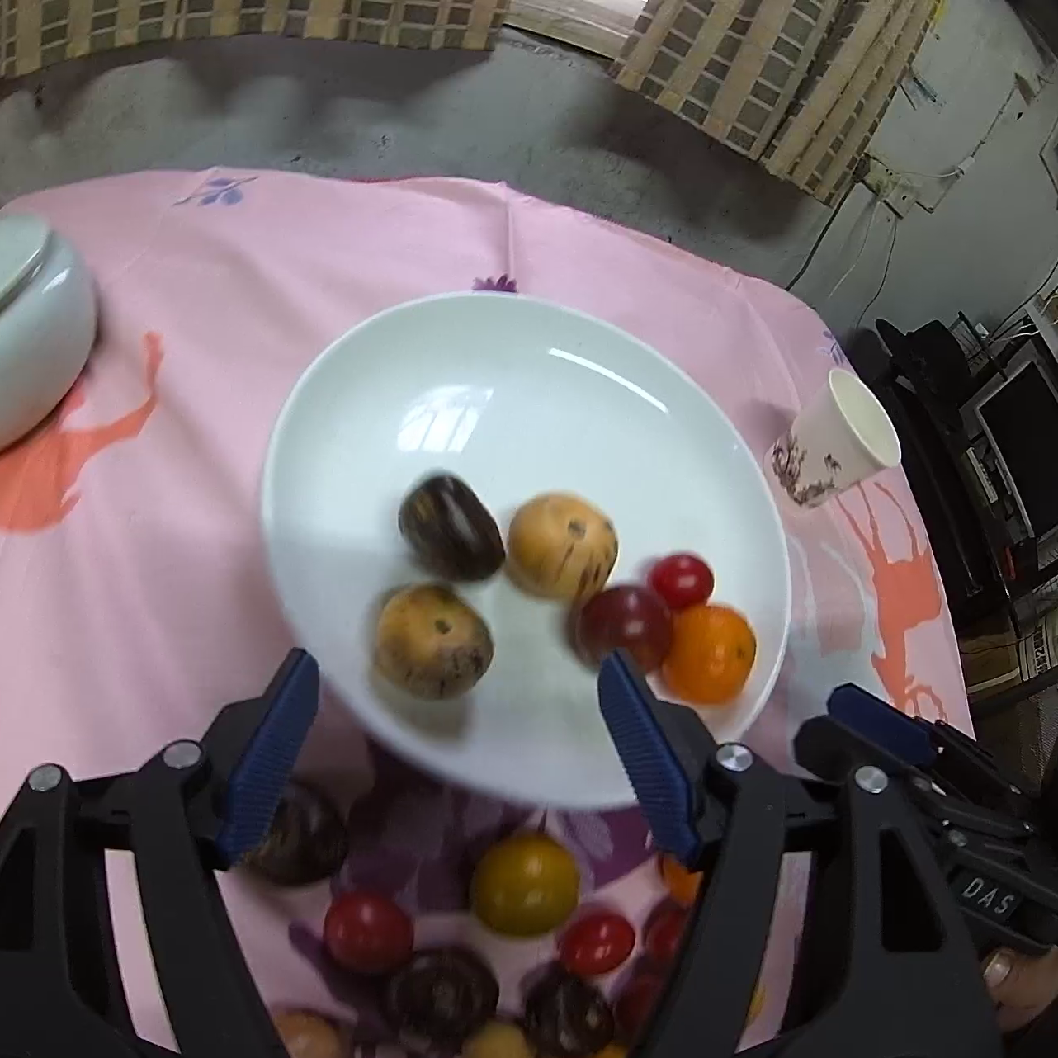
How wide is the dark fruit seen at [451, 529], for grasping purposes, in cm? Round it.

About 3 cm

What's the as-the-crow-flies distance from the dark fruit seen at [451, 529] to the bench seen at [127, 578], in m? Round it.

About 0.13 m

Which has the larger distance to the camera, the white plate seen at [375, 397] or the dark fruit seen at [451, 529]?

The white plate

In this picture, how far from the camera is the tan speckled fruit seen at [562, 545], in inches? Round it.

About 8 in

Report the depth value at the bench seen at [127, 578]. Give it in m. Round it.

About 0.18 m

